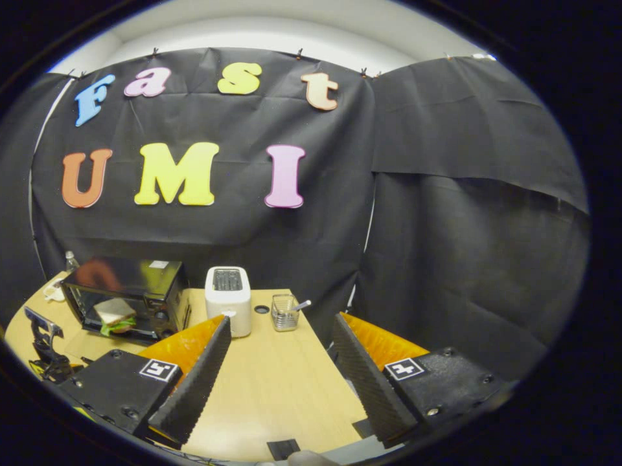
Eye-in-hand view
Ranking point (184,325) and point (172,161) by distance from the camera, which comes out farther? point (172,161)
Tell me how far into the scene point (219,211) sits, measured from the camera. roughly 78.7 cm
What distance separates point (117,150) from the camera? roughly 51.8 cm
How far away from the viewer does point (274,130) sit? roughly 79.1 cm
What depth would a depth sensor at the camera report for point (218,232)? roughly 79.8 cm
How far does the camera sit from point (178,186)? roughly 70.8 cm
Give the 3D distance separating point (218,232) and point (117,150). roughly 63.7 cm
